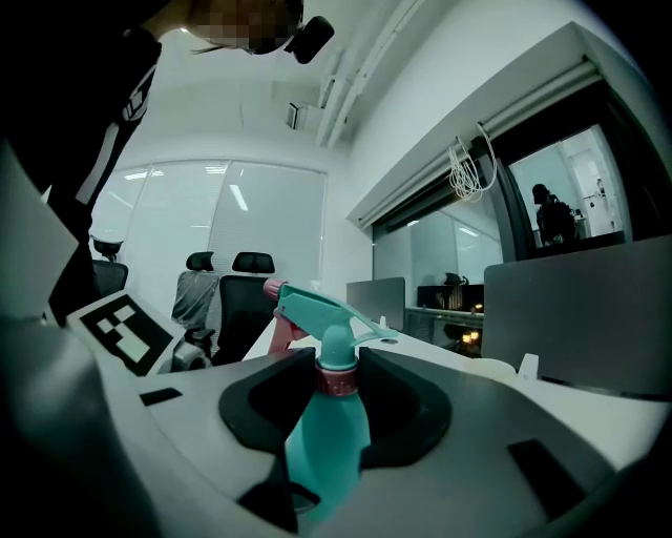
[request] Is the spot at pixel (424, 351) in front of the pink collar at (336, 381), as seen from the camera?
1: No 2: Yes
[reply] 1
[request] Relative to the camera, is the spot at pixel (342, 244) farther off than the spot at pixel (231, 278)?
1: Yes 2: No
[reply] 1
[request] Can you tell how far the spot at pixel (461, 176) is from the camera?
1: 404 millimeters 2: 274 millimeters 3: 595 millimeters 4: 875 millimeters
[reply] 3
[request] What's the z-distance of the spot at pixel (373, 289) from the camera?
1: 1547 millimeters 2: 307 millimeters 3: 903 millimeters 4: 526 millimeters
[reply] 3
